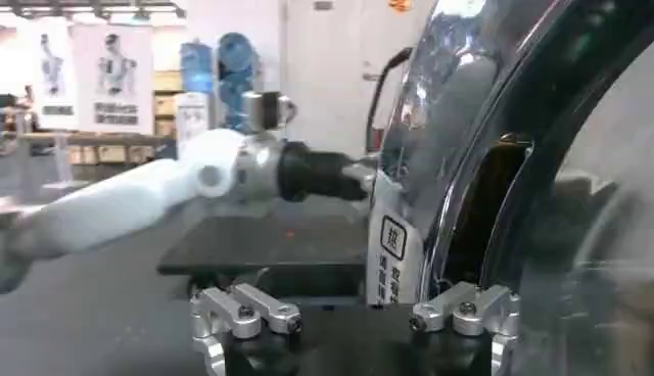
**Question:** the depth at the surface at <533, 132>?
**Answer:** about 18 cm

**Question:** The surface at <516, 165> or the surface at <260, 46>, which one's closer?
**Answer:** the surface at <516, 165>

**Question:** Can you measure the surface at <354, 141> to the surface at <260, 46>?
**Answer:** about 122 cm

**Question:** I want to know how far the surface at <354, 141> is from the camera.
**Answer:** about 324 cm

**Question:** how far is the surface at <516, 165> from the surface at <533, 132> in real life
**Answer:** about 2 cm

